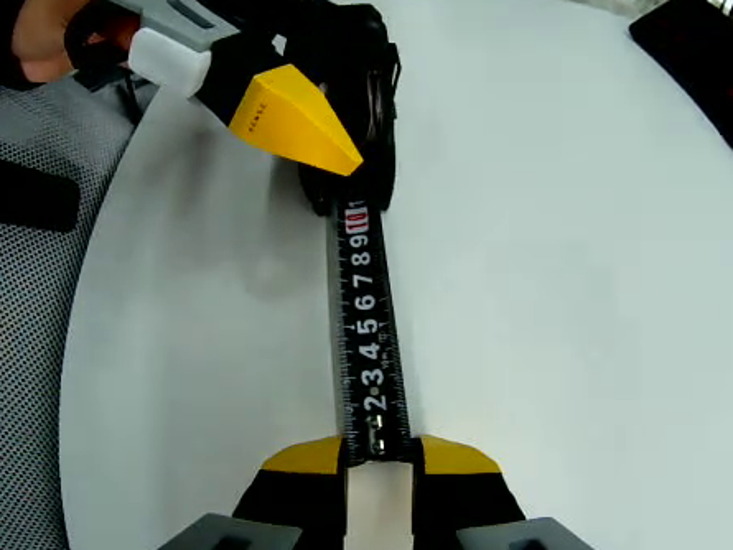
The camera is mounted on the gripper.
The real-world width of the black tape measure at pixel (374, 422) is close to 2 centimetres.
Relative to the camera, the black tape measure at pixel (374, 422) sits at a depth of 11 centimetres.
